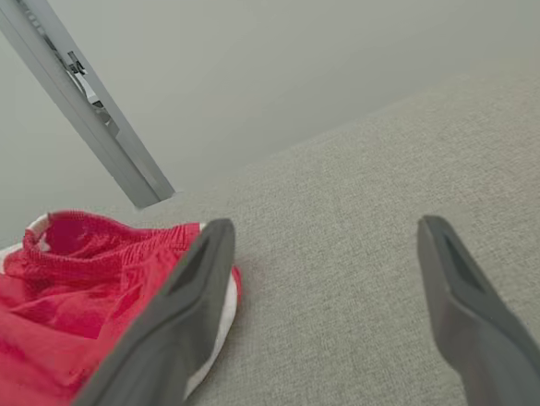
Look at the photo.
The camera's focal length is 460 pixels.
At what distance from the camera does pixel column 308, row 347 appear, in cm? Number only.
21.0

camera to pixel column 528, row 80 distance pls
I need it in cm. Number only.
29.8

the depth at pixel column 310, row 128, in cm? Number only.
69.1

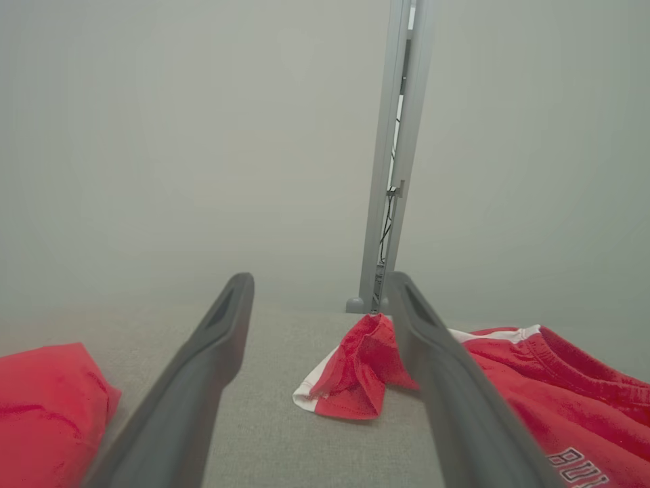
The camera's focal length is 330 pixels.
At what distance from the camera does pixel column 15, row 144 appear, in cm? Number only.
59.3

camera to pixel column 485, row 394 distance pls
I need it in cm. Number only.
6.4

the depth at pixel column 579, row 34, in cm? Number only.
52.1

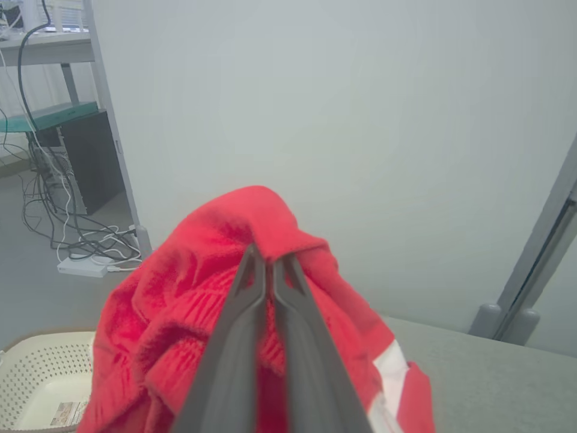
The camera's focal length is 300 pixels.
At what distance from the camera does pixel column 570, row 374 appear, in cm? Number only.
35.0

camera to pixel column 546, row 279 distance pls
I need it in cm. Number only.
57.0

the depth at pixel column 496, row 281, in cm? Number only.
59.8

